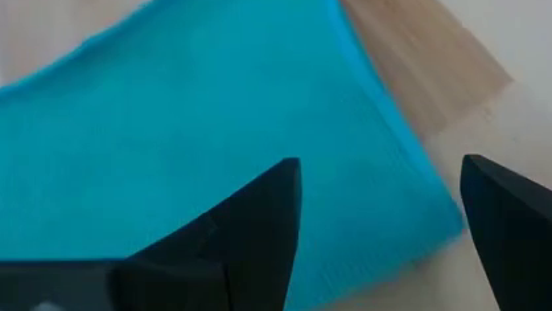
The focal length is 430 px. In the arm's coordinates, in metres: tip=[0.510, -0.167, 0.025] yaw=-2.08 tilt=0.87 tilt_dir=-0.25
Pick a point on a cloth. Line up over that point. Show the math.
Cloth: at (151, 150)
Where the gripper would land: (396, 198)
Error right in the picture ≈ -0.091 m
Error up in the picture ≈ 0.025 m
Picture right, in the arm's axes = (cos(yaw), sin(yaw)) = (cos(-2.08), sin(-2.08)) = (-0.487, -0.873)
Picture up, in the arm's axes = (-sin(yaw), cos(yaw)) = (0.873, -0.487)
Move = error right × picture right + error up × picture up = -0.091 × (-0.487, -0.873) + 0.025 × (0.873, -0.487) = (0.066, 0.067) m
Goal = tip + move = (0.510, -0.167) + (0.066, 0.067) = (0.576, -0.100) m
Distance to move = √(0.066² + 0.067²) = 0.094 m
Lined up before the move (within 0.02 m)? 0.094 ≥ 0.02, so no
